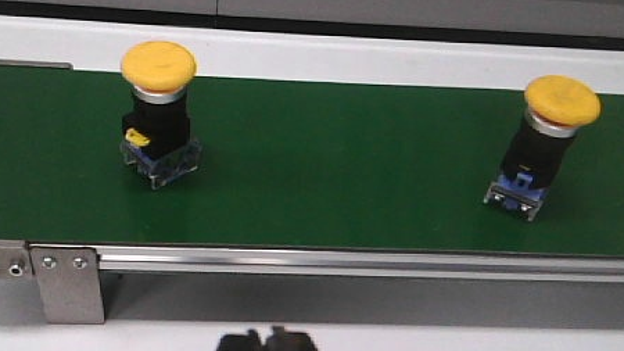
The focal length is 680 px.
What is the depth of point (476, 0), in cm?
61.1
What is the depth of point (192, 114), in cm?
43.1
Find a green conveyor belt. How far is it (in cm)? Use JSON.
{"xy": [312, 165], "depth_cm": 40.8}
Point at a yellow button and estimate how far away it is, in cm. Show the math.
Pixel: (153, 65)
Edge pixels: (121, 67), (196, 67)
Size in pixels = 196 − 121 = 75 px
True size ≈ 3.7 cm
Distance from the camera = focal length × true size / size in pixels = 680 × 3.7 / 75 = 33.5 cm
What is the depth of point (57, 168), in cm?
38.8
